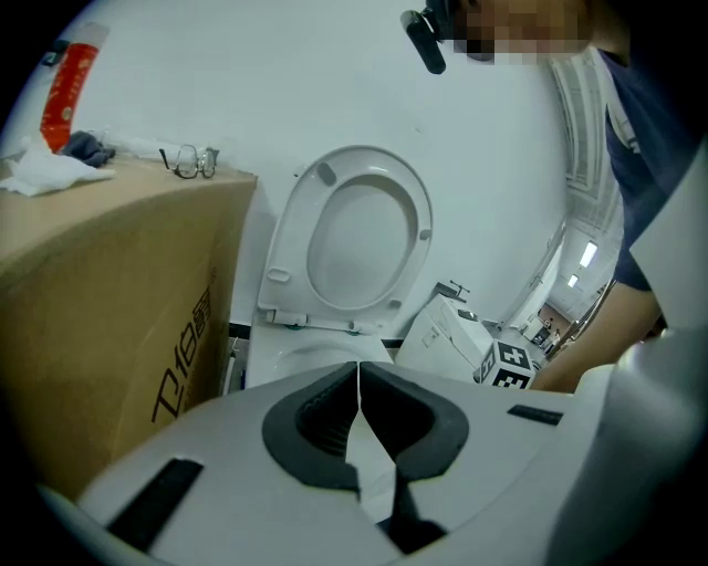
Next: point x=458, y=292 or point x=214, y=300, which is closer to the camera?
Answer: Point x=214, y=300 is in front.
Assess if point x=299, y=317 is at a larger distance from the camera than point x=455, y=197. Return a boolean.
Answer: false
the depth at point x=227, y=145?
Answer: That's 11.8 in.
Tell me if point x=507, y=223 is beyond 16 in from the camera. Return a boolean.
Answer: true
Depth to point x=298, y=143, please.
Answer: 14.5 in from the camera.
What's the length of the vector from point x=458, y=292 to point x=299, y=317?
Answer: The distance is about 39.6 in.
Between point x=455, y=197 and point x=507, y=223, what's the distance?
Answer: About 24.8 in, straight-line.
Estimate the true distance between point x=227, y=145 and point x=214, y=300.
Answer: Approximately 15.7 in.
